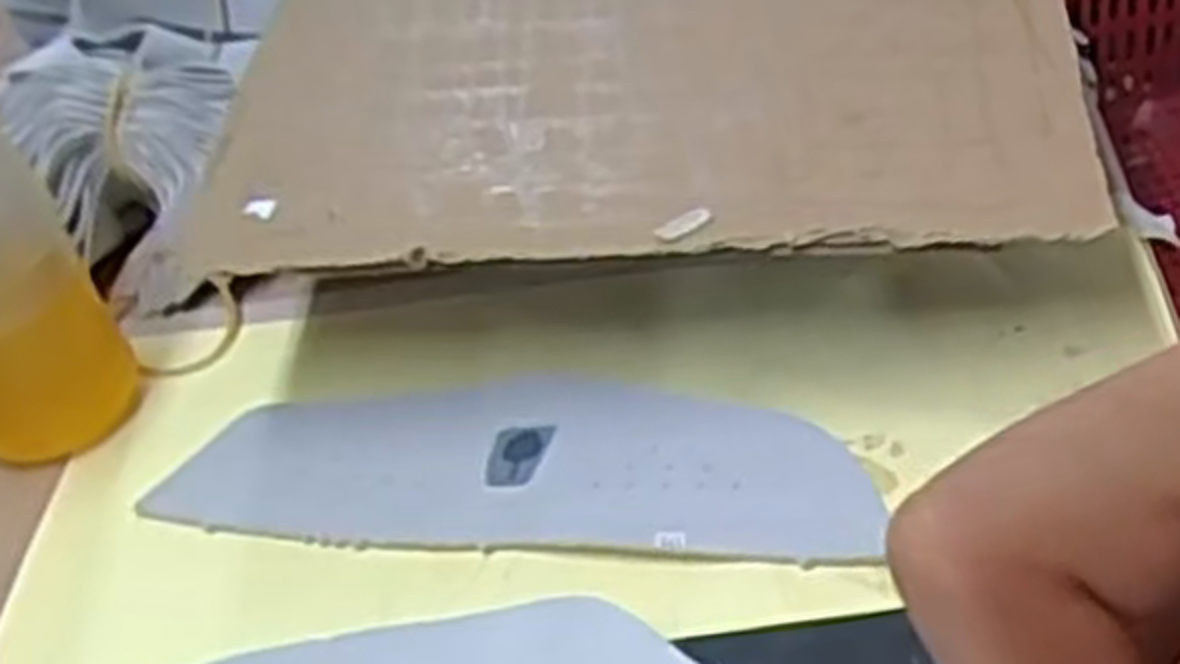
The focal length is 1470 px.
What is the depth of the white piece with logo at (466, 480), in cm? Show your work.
Endpoints: (154, 485), (886, 518)
Physical span ≈ 19.6 cm
Apparent span = √((886 − 154)² + (518 − 485)²) = 733 px
Distance = focal length × physical span ÷ apparent span = 1470 × 19.6 ÷ 733 = 39.3 cm
